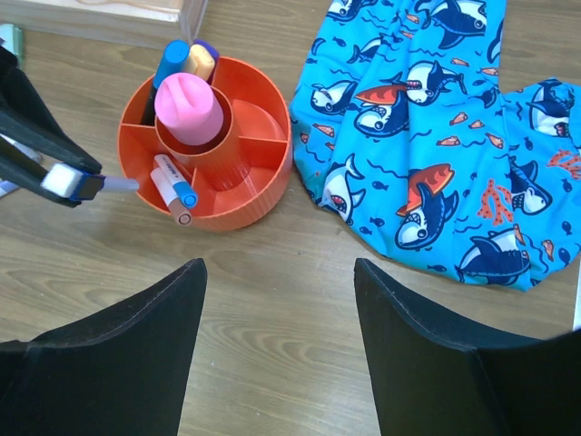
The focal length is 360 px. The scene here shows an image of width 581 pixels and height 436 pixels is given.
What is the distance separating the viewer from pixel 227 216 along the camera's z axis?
0.294 m

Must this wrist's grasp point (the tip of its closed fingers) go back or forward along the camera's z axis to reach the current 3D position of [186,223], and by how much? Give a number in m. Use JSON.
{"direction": "forward", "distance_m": 0.137}

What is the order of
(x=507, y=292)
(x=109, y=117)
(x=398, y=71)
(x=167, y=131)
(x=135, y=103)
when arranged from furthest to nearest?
1. (x=109, y=117)
2. (x=398, y=71)
3. (x=507, y=292)
4. (x=135, y=103)
5. (x=167, y=131)

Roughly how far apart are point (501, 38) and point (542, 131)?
0.115 metres

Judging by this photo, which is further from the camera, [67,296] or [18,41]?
[18,41]

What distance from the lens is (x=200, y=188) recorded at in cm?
31.1

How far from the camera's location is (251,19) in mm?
432

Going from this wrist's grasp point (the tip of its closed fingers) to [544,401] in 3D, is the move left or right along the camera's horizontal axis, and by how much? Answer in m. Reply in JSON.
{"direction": "right", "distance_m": 0.037}

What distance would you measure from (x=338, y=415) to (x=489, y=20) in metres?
0.445

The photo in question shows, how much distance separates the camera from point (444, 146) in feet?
1.094

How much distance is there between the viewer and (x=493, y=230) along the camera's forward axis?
320 millimetres

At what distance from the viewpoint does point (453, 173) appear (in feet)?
1.098

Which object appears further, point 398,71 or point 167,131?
point 398,71

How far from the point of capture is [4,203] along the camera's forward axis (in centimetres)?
39.7

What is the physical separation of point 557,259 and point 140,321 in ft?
1.182

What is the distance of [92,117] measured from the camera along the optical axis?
414mm

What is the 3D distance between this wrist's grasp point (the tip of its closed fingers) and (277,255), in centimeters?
22.5

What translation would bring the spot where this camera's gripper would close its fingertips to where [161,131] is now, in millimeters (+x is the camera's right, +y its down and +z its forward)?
(-97, -89, 128)

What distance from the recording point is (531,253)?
1.042 ft

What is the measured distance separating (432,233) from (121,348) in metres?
0.301

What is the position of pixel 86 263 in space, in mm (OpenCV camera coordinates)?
(-221, 47, 379)

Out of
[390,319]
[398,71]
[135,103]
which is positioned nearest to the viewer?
[390,319]

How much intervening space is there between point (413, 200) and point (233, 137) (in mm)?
169

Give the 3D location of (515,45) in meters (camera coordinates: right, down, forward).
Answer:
(0.259, -0.203, 0.411)

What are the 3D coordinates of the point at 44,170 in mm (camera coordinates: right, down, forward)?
(-104, -21, 148)

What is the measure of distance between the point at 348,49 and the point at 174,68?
0.236m

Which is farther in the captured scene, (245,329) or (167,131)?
(245,329)
